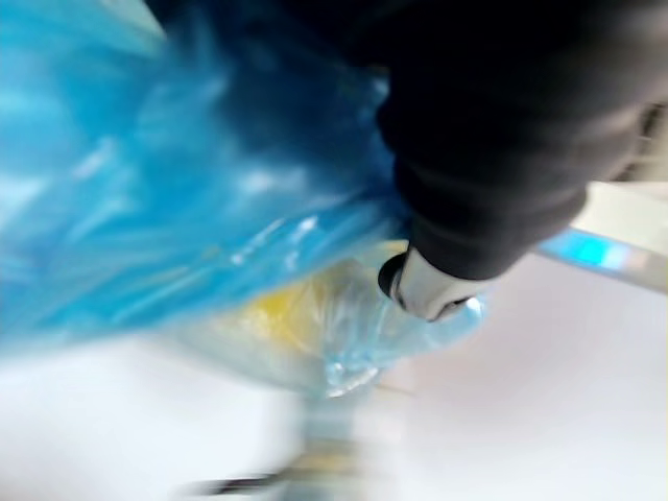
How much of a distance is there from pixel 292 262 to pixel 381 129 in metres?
0.07

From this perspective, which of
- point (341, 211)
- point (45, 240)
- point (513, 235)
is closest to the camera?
point (513, 235)

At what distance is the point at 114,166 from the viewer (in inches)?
5.04

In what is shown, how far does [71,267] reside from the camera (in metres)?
0.15

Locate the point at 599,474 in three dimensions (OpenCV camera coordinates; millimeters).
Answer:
(271, 228, 337)

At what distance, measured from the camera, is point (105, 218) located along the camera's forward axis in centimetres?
13.5

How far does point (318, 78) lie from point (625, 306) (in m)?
0.35

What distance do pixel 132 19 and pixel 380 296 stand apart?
0.15 meters

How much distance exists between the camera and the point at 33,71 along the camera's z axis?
12.0 centimetres

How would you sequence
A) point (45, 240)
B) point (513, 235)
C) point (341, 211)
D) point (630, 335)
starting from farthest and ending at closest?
point (630, 335)
point (45, 240)
point (341, 211)
point (513, 235)

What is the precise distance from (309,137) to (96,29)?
0.298 ft

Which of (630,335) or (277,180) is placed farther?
(630,335)

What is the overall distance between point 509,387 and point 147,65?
385 millimetres

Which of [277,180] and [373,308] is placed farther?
[373,308]

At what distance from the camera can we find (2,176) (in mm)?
131

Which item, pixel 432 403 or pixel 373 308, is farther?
pixel 432 403

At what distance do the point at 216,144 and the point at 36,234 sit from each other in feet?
0.34

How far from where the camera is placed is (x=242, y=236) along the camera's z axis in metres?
0.12

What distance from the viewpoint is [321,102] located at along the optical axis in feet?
0.34

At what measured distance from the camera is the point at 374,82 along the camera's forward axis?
96mm

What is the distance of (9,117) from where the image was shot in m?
0.12

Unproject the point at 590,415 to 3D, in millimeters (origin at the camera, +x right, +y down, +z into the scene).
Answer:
(249, 159, 325)

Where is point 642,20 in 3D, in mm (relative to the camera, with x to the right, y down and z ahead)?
(32, -26, 34)
